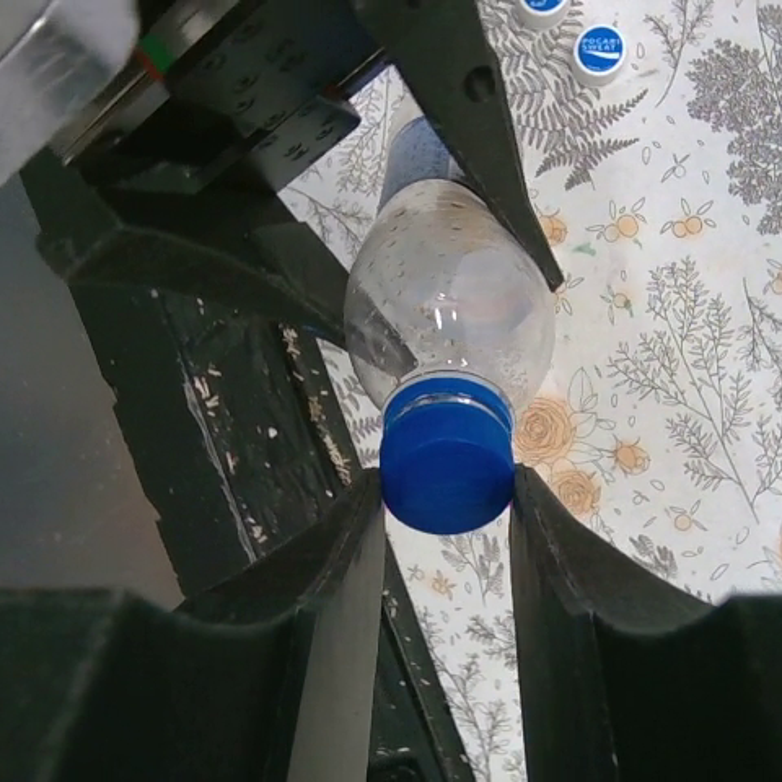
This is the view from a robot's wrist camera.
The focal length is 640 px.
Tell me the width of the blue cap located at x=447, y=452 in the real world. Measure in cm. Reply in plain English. I'd put it at 2.8 centimeters.
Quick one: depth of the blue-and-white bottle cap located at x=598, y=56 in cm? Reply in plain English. Its depth is about 35.1 centimeters.
